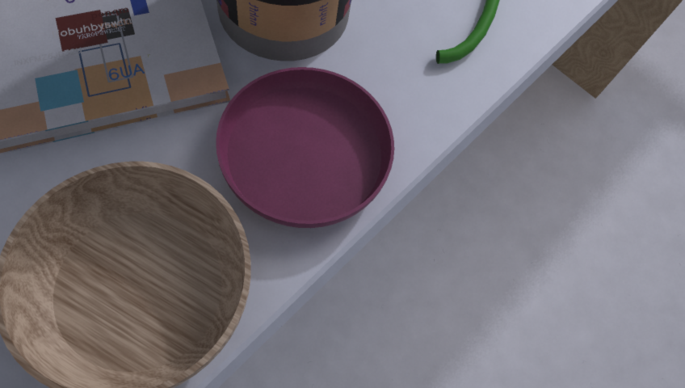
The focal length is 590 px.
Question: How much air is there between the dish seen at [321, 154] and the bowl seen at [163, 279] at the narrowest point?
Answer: 1.0 centimeters

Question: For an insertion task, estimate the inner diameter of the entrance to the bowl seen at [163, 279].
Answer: 8.3 centimeters

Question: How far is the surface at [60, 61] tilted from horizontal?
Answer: 0 degrees

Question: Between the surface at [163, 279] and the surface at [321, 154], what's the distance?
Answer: 8.6 centimeters

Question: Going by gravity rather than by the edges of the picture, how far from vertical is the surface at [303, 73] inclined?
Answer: 6 degrees

